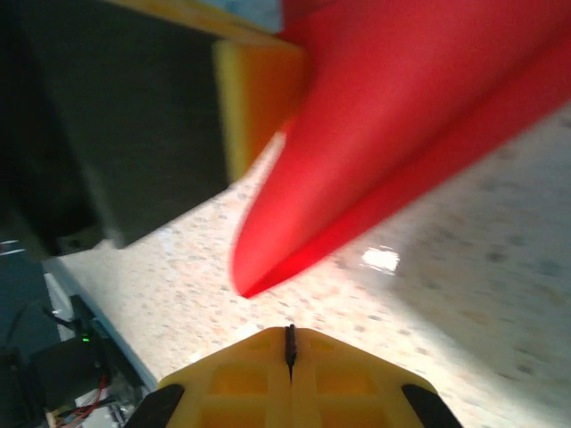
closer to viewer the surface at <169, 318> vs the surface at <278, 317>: The surface at <278, 317>.
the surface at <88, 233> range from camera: 9.0 centimetres.
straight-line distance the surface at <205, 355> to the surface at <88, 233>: 14.1 centimetres.
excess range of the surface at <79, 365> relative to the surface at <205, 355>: 15.2 centimetres.
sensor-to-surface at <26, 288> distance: 59.9 centimetres.
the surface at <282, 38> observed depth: 10.4 centimetres.
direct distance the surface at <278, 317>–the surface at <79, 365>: 32.1 centimetres.
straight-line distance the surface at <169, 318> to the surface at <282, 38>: 19.5 centimetres.
